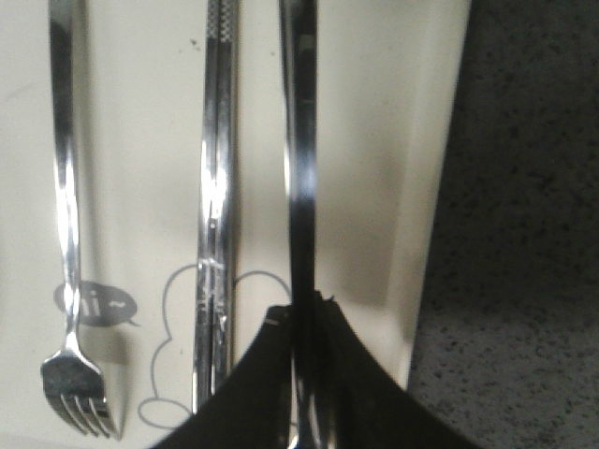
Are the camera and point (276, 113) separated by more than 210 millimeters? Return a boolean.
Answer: false
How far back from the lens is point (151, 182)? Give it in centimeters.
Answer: 15.6 centimeters
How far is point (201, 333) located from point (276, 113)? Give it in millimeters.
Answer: 83 millimeters
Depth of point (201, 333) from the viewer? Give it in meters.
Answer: 0.167 meters
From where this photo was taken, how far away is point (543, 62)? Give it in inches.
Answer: 5.2 inches
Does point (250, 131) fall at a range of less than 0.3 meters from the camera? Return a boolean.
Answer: true
